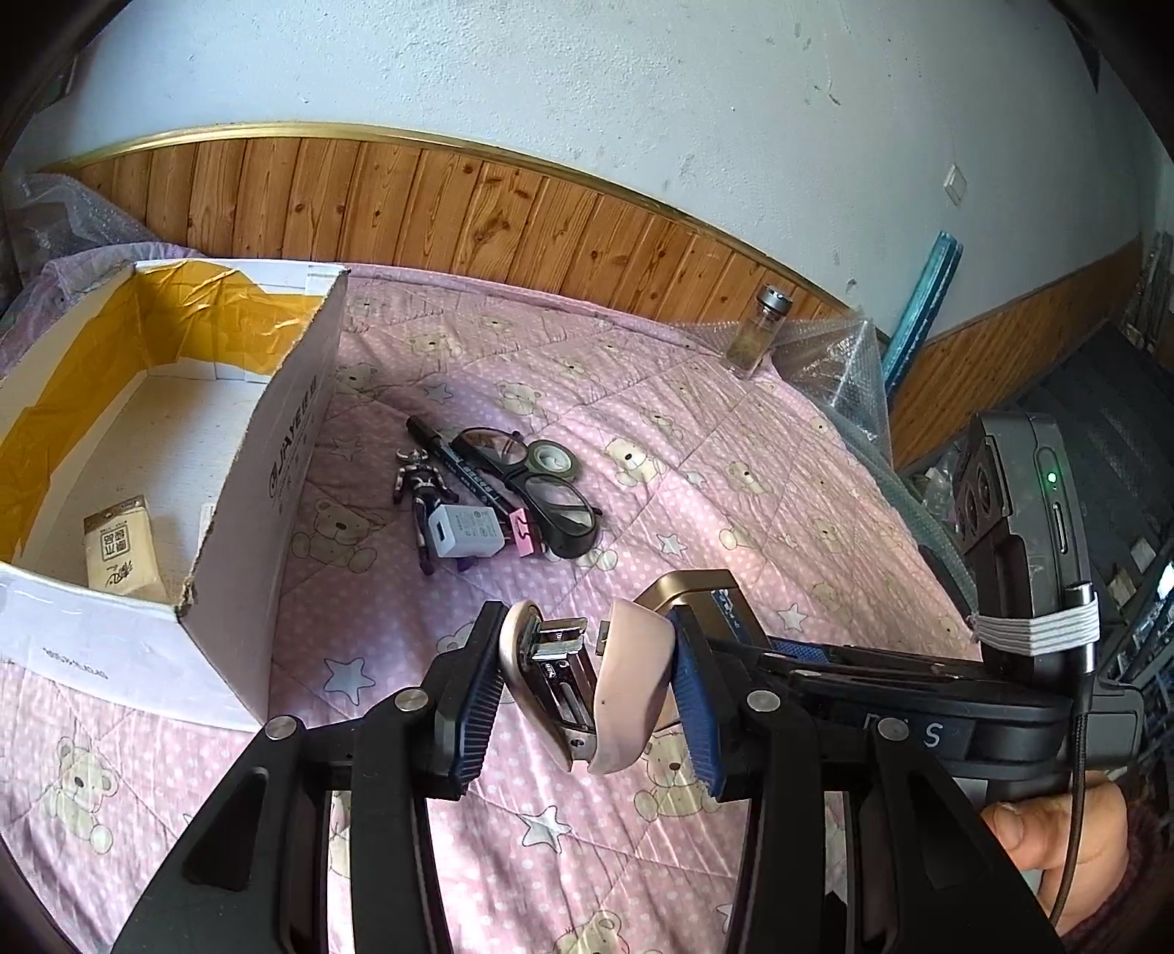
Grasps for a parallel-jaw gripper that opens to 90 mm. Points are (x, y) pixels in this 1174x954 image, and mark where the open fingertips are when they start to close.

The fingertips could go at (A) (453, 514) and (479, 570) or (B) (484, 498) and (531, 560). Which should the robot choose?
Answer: A

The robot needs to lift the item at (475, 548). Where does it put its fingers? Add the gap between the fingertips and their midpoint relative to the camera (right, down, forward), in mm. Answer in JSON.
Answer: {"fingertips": [[426, 518], [449, 574]], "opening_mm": 47, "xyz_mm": [-97, 31, 282]}

